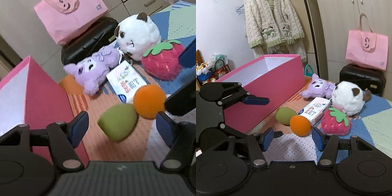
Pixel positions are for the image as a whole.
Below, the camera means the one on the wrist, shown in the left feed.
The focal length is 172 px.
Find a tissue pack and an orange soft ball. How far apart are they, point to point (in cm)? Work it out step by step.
Tissue pack: at (126, 81), depth ≈ 24.0 cm
Orange soft ball: at (149, 101), depth ≈ 18.2 cm
Difference across the image ≈ 3.1 cm
Depth difference = 24.0 − 18.2 = 5.8 cm
Straight-line distance = √(difference across the image² + depth difference²) = √(3.1² + 5.8²) = 6.6 cm
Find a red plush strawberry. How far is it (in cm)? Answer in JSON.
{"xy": [163, 62], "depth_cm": 21.7}
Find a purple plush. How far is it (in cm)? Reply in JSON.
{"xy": [92, 71], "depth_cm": 27.7}
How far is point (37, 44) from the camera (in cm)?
87.7
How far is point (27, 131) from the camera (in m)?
0.084
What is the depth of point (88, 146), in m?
0.218
